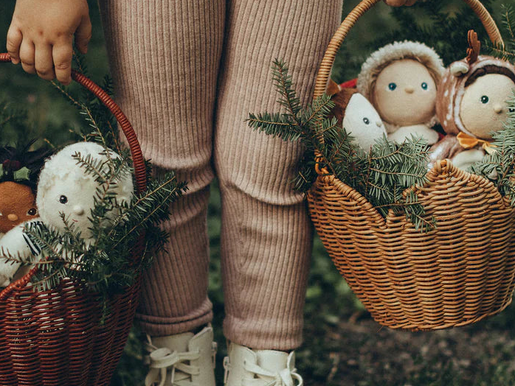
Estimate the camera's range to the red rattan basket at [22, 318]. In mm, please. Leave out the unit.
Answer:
930
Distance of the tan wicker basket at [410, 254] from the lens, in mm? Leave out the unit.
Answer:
973
